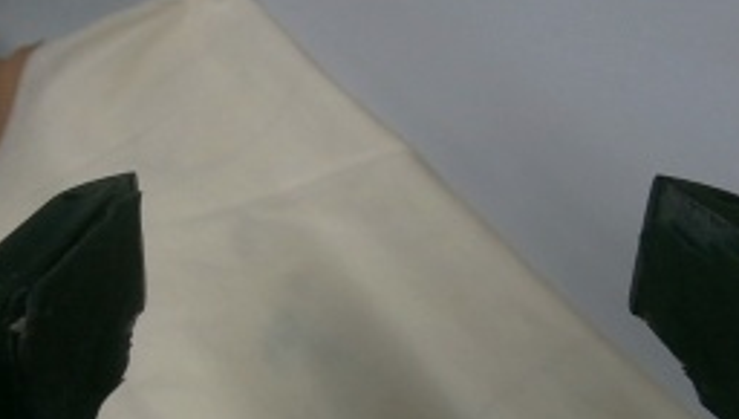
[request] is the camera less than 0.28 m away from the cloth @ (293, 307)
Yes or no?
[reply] Yes
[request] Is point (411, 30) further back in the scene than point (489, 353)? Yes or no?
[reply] Yes
